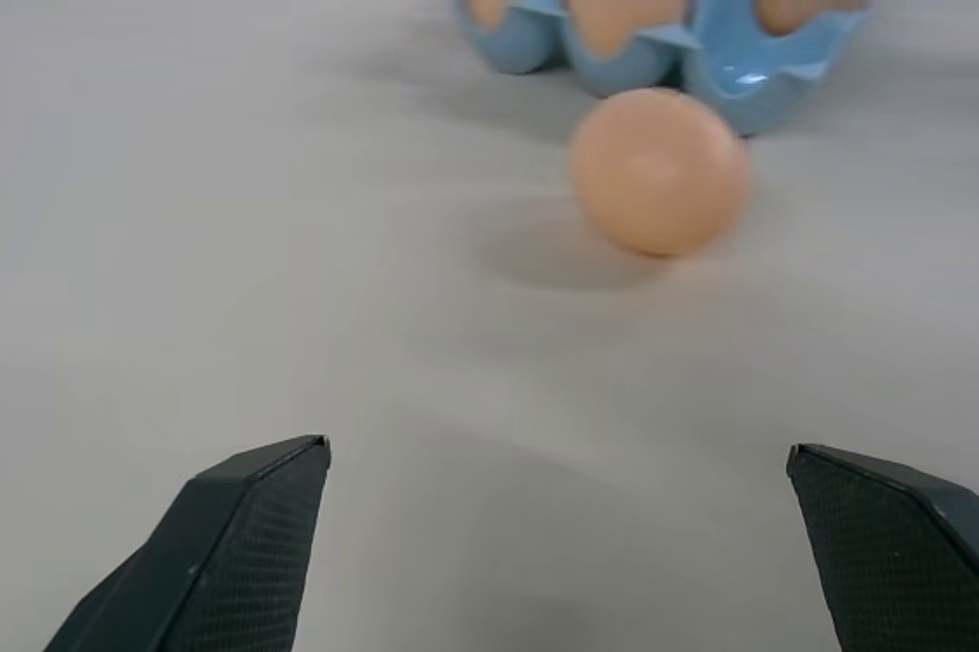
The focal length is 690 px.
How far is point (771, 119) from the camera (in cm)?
23.1
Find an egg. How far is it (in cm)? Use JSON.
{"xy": [658, 171], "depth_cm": 16.8}
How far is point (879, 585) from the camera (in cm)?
7.8
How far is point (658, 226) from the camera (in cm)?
17.5
